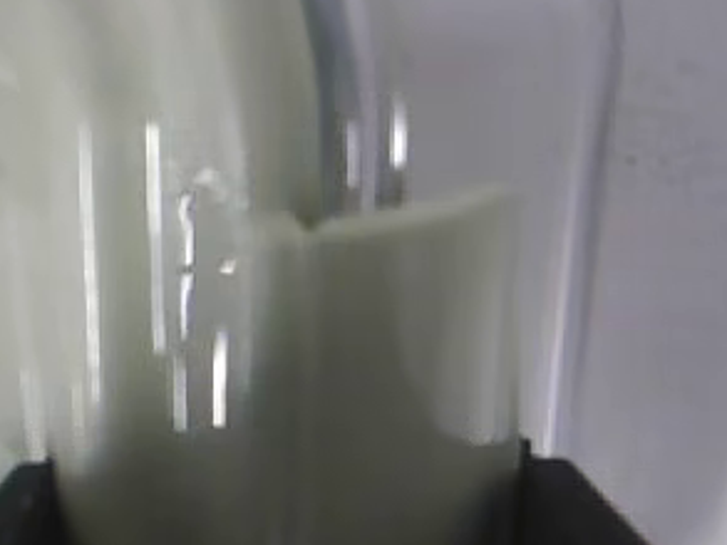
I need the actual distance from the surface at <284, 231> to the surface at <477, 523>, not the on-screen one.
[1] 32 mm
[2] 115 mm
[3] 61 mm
1
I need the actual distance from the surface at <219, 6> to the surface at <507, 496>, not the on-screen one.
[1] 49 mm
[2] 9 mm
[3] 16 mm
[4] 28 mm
1
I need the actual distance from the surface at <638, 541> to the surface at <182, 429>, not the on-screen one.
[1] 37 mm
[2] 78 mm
1
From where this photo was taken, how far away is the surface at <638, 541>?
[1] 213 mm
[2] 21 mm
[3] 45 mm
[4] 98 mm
4
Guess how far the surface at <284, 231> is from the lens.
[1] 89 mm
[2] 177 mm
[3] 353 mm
1
